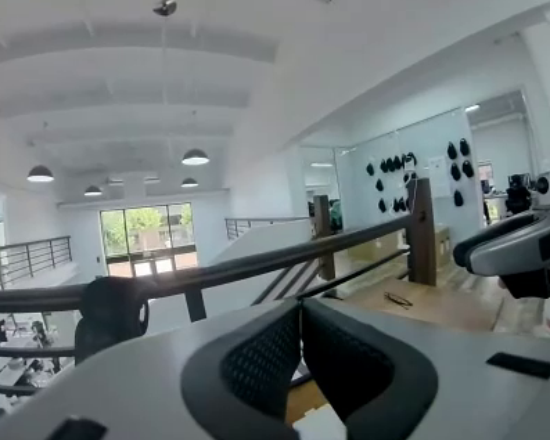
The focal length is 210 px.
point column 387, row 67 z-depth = 4.2 ft.
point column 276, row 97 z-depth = 8.6 ft.
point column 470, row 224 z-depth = 6.1 ft.
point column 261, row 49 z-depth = 7.1 ft.
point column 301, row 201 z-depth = 10.0 ft.
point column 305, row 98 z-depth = 7.1 ft.
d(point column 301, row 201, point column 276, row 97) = 5.1 ft.
